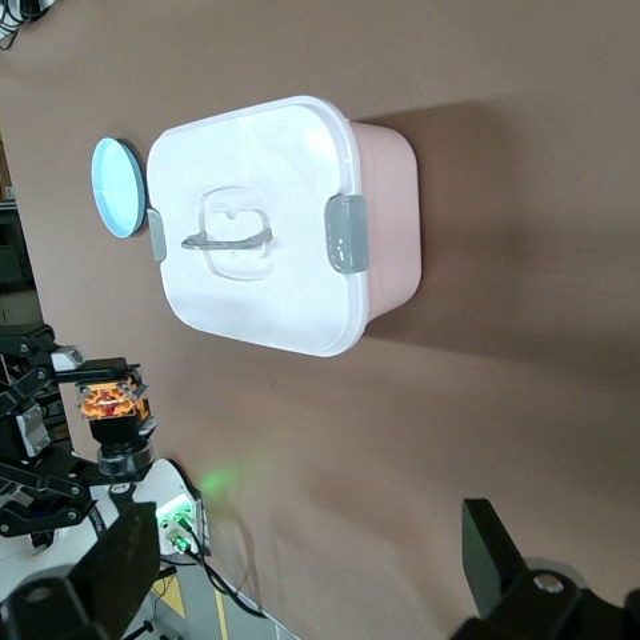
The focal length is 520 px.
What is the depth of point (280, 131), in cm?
46.0
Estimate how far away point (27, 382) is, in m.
0.33
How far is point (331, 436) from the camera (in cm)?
75.3
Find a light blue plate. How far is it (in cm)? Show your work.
Location: (118, 179)
Opposite edges: (107, 137), (129, 235)
Size in pixels = √((129 − 107)² + (235 − 137)²) = 100 px
Real size ≈ 18.2 cm
Depth = focal length × real size / size in pixels = 520 × 18.2 / 100 = 94.6 cm
